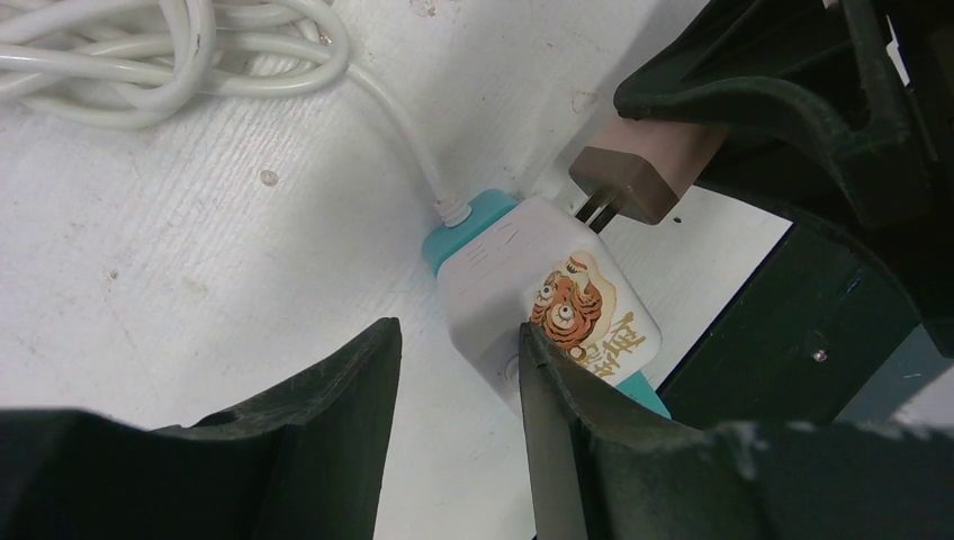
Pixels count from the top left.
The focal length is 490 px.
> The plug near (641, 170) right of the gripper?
Yes.
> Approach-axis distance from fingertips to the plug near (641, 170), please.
5.2 cm.
